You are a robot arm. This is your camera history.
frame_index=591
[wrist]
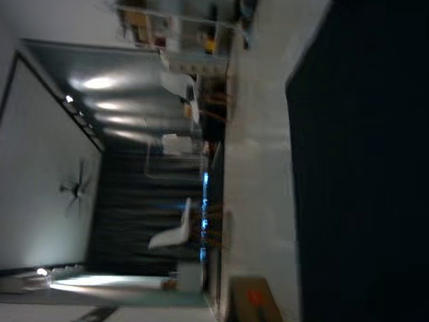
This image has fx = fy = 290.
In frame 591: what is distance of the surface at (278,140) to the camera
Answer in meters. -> 0.315 metres
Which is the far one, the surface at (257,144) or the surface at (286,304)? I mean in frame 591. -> The surface at (257,144)
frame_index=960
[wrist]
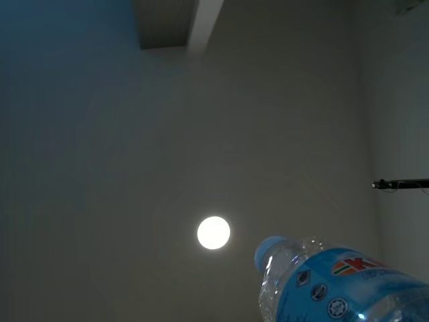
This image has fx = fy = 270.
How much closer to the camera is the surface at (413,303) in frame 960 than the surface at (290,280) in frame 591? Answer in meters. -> 0.106 metres
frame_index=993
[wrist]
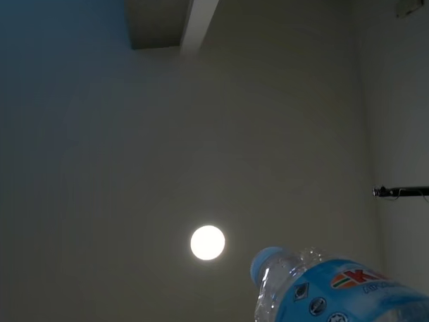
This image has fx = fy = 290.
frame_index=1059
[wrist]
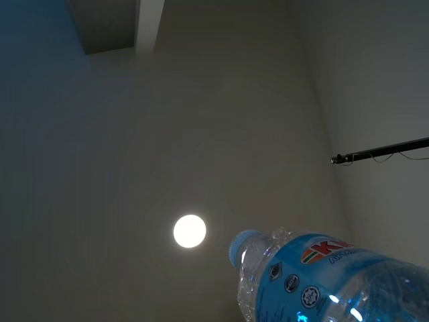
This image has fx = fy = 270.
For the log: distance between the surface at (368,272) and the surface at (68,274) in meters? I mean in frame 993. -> 0.847 metres
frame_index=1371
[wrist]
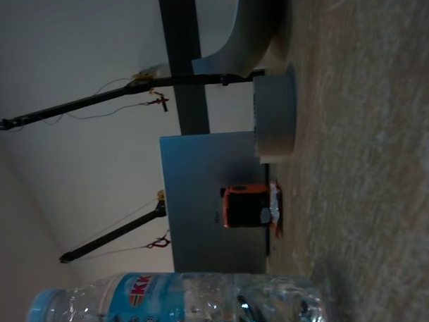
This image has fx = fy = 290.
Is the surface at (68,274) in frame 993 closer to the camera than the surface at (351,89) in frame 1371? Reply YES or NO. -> NO
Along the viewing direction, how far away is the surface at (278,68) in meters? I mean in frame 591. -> 0.337 metres
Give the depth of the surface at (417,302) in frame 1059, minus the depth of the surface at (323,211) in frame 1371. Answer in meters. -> -0.031 metres
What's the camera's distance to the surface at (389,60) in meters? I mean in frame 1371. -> 0.082 metres
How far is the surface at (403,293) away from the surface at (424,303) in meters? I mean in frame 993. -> 0.006 metres
